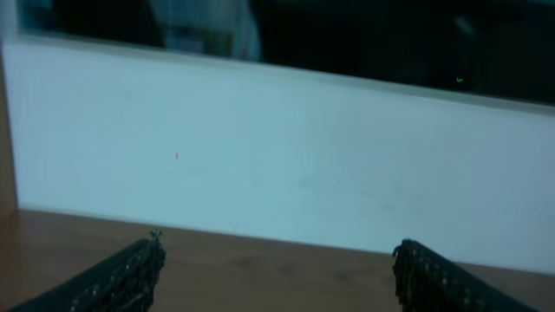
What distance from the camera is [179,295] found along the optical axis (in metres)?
0.442

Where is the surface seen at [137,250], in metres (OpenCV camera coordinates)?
(-0.043, 0.028, 0.085)

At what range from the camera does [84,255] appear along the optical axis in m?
0.501

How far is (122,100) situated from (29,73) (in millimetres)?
188

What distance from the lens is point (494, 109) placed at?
58.1cm

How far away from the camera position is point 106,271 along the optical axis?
70 mm

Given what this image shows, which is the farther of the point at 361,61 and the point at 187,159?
the point at 187,159

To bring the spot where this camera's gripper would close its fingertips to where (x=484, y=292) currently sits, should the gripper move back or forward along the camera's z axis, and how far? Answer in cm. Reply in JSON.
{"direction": "back", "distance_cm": 3.4}

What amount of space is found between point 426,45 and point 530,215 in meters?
0.462

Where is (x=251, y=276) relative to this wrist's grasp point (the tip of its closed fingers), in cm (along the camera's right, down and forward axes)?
(-4.9, 18.6, 41.5)

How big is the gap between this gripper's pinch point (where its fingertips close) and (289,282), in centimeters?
46.0

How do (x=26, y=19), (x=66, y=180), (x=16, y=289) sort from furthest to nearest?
(x=66, y=180), (x=26, y=19), (x=16, y=289)

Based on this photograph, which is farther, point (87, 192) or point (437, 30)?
point (87, 192)

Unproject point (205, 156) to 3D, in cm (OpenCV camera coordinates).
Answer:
(-15.8, 0.0, 59.9)

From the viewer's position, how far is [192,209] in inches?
24.76

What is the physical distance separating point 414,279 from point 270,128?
512 millimetres

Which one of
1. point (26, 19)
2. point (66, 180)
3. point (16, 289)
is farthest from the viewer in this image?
point (66, 180)

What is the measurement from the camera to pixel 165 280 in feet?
1.543

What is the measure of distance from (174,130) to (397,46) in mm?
480

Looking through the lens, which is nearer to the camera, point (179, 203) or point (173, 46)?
point (173, 46)

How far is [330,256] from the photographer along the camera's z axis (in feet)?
1.993

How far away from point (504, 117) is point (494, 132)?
0.113 feet

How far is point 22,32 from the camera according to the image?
53.5 cm

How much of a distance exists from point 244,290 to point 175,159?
0.989 ft

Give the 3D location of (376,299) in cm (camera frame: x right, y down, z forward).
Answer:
(17.3, 25.5, 49.8)

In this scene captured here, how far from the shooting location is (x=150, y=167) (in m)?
0.605

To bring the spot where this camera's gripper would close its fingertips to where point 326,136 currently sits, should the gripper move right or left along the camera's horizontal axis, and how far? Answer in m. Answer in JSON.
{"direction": "right", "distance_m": 0.099}
